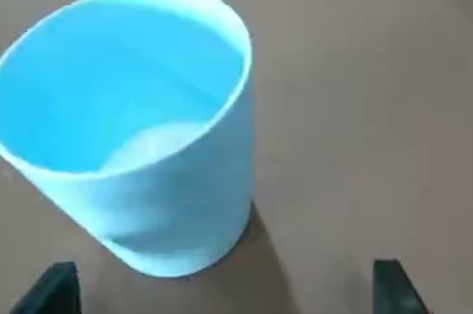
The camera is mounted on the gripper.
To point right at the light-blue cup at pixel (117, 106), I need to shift 0.05 metres to the left and 0.04 metres up.
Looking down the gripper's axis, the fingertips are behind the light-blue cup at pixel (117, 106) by 0.04 metres.
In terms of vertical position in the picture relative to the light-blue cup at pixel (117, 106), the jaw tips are further down.
